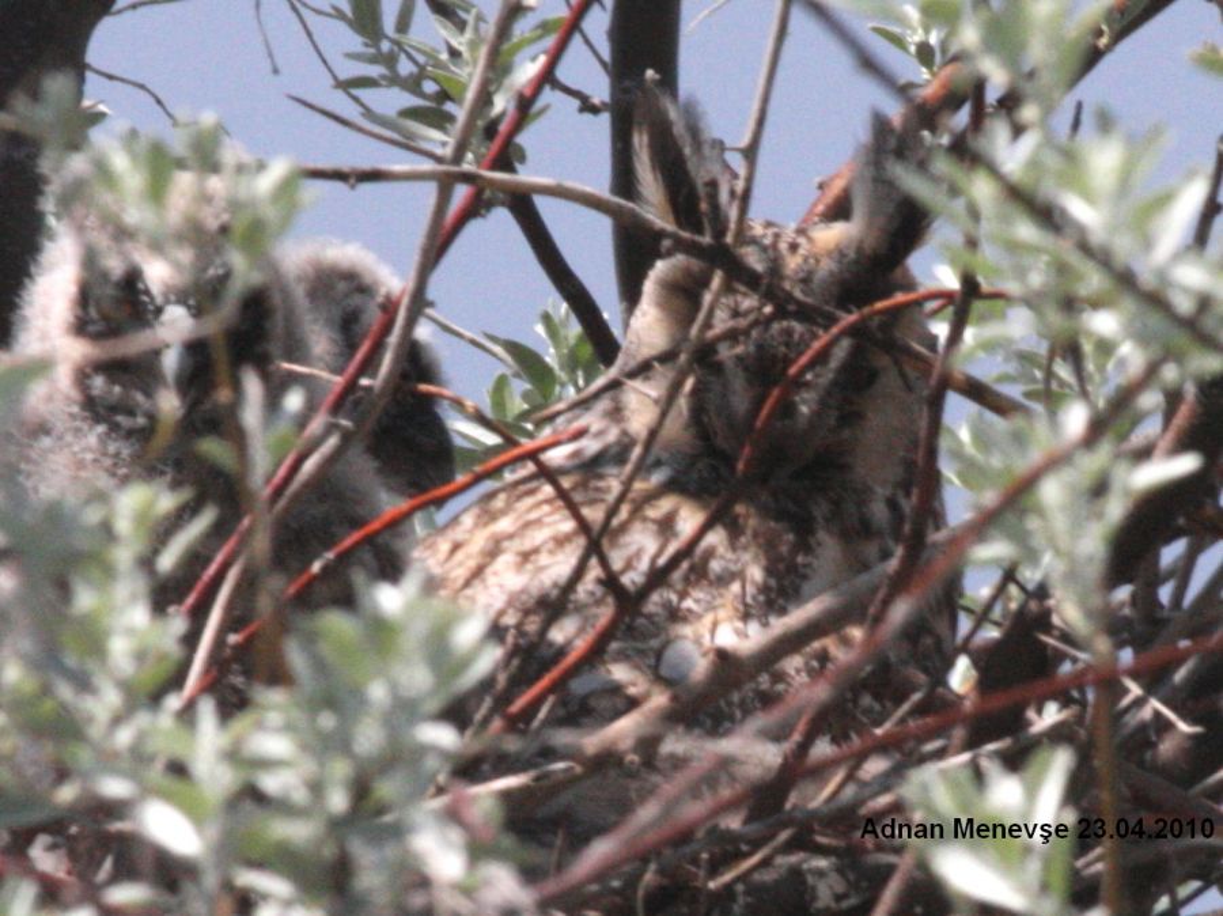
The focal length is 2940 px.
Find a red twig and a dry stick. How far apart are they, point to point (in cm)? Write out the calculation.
Red twig: pixel (715, 510), depth ~ 103.0 cm
Dry stick: pixel (688, 248), depth ~ 101.0 cm
Offset in the image plane ~ 9.1 cm
Depth offset = 103.0 - 101.0 = 2.0 cm
Straight-line distance = sqrt(offset in the image plane**2 + depth offset**2) = sqrt(9.1**2 + 2.0**2) = 9.3 cm
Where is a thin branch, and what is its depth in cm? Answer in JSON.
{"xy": [901, 560], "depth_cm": 94.7}
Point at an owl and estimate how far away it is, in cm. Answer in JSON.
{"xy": [689, 464], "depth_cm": 136.0}
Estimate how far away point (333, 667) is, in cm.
71.3
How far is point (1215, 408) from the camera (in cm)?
93.6
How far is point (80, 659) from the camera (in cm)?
75.0
